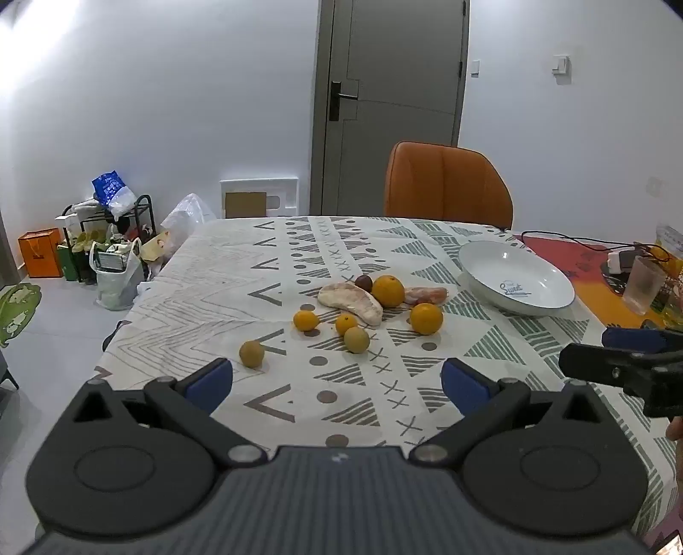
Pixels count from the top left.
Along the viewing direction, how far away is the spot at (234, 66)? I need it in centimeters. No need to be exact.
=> From the lens, the spot at (234, 66) is about 137 cm away.
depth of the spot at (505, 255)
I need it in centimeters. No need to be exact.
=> From the viewpoint of this photo, the spot at (505, 255) is 52 cm away.
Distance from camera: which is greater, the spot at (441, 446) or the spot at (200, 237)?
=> Of the spot at (441, 446) and the spot at (200, 237), the one with the larger depth is the spot at (200, 237).
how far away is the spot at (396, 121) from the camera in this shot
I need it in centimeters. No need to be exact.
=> The spot at (396, 121) sits 166 cm from the camera.
